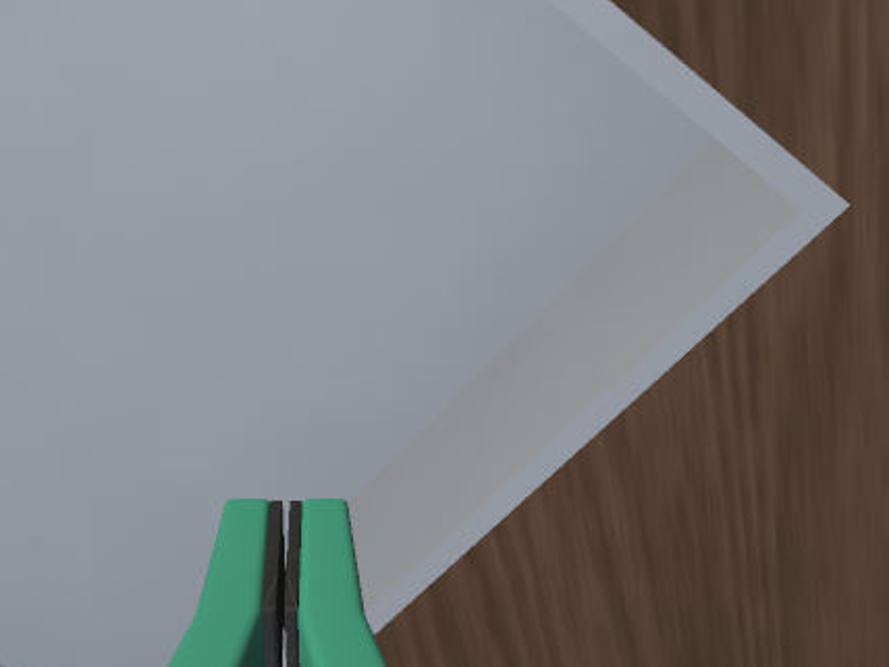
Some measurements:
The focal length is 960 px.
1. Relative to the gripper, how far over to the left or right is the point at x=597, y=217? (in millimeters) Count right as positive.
+66
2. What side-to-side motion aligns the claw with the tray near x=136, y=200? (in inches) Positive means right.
-1.4
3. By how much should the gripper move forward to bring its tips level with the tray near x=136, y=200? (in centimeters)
8.1
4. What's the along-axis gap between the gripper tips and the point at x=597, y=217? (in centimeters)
8.0
